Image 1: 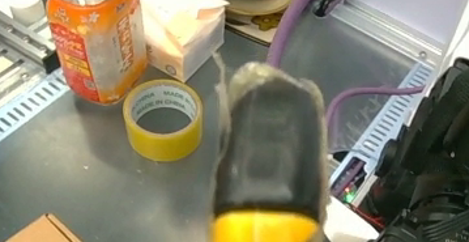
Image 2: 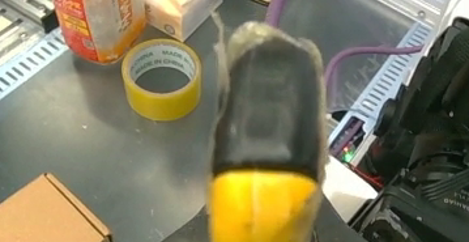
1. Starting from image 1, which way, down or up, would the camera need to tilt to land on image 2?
down
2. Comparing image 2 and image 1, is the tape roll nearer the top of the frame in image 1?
no
